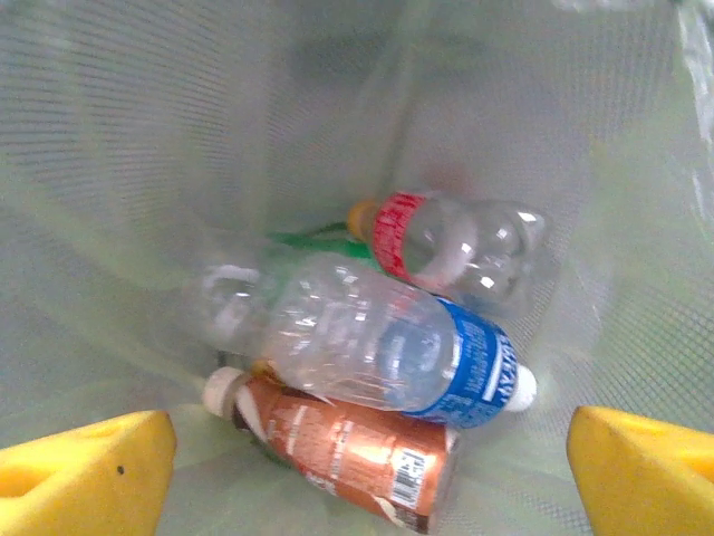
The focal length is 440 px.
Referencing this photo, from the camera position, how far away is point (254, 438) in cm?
27.5

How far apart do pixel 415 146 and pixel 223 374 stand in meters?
0.187

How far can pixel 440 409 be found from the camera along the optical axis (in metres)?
0.206

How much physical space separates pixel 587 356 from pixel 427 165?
0.438 ft

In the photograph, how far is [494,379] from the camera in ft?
0.701

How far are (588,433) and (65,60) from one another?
0.167 meters

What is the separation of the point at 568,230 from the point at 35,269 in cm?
21.4

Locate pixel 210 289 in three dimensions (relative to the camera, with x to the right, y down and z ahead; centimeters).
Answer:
(-8.0, 1.1, 22.9)

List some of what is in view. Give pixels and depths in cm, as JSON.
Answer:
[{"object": "red-label bottle", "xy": [446, 240], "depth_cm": 23.9}, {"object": "blue-label bottle", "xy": [391, 352], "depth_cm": 19.5}, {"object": "copper-label bottle", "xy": [346, 447], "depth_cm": 23.6}]

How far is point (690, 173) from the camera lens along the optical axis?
15.2 centimetres

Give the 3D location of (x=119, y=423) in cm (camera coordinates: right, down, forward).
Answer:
(-4.6, 2.9, 8.2)

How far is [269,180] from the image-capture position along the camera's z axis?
10.38 inches

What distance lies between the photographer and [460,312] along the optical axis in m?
0.220

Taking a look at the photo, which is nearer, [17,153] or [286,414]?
[17,153]

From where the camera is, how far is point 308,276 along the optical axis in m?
0.208

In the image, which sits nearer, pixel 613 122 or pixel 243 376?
pixel 613 122

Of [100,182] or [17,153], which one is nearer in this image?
[17,153]

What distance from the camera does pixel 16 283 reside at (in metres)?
0.133
